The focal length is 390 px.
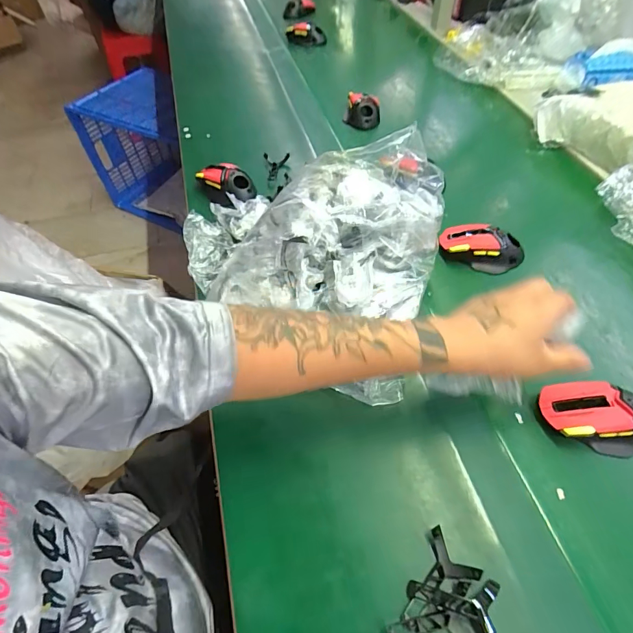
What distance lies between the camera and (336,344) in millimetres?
339

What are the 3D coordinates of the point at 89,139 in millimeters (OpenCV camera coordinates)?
(-829, -649, 1427)

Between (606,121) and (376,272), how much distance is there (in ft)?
1.562

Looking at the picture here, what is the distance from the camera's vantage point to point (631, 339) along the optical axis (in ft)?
1.579

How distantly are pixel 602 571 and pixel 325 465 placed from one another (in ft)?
0.876

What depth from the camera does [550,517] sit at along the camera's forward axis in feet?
1.249

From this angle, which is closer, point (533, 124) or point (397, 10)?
point (533, 124)

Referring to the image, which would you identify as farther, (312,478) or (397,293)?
(397,293)

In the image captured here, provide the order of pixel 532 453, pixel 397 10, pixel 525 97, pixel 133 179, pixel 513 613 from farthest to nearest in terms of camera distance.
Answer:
pixel 133 179
pixel 397 10
pixel 525 97
pixel 532 453
pixel 513 613

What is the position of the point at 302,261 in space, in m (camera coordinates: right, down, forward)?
(-0.017, -0.068, 0.479)

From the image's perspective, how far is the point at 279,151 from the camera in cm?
89.4

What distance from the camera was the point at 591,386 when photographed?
0.416 metres

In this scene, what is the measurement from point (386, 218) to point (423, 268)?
79 mm

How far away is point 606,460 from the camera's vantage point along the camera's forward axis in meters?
0.404

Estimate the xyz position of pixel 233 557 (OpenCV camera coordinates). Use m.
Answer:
(-0.078, 0.227, 0.367)

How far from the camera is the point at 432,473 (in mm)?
400

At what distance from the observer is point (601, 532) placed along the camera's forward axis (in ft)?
1.218

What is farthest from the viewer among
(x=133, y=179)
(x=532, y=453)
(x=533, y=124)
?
(x=133, y=179)

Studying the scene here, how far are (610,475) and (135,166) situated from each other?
6.609 feet

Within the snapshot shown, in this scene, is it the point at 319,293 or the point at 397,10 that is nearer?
the point at 319,293

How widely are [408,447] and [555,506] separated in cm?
14.9

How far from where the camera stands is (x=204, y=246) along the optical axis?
1.915 feet

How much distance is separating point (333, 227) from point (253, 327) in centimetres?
20.8
